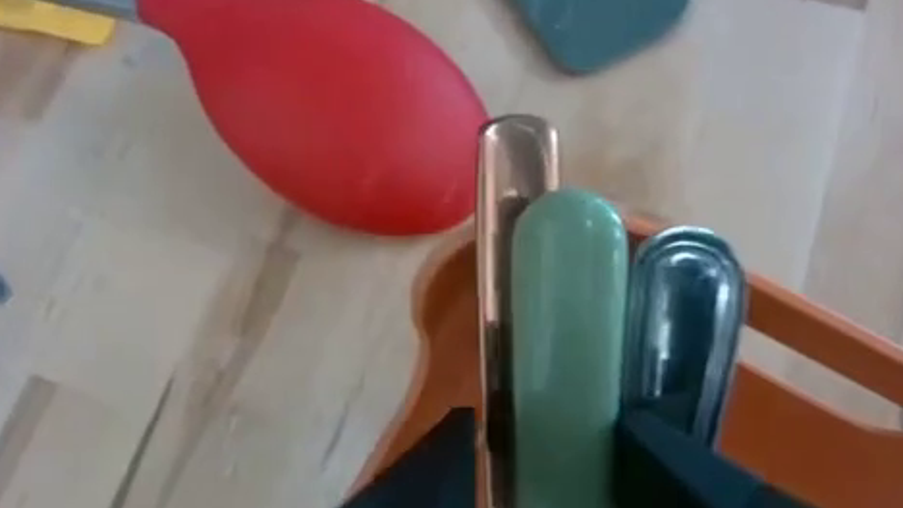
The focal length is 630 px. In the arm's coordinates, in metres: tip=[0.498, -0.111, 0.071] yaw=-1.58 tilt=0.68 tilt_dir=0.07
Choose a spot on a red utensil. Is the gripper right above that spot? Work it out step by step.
Red utensil: at (340, 103)
Spot straight below the gripper: (557, 440)
Error right in the image ≈ -0.058 m
Error up in the image ≈ 0.101 m
Image right, in the arm's axes = (cos(yaw), sin(yaw)) = (cos(-1.58), sin(-1.58)) = (-0.009, -1.000)
Image up, in the arm's axes = (-sin(yaw), cos(yaw)) = (1.000, -0.009)
Move = error right × image right + error up × image up = -0.058 × (-0.009, -1.000) + 0.101 × (1.000, -0.009) = (0.102, 0.057) m
Target = tip + move = (0.498, -0.111) + (0.102, 0.057) = (0.600, -0.054) m
Length of the move = √(0.102² + 0.057²) = 0.117 m
Lined up (within 0.02 m)? 0.117 ≥ 0.02, so no
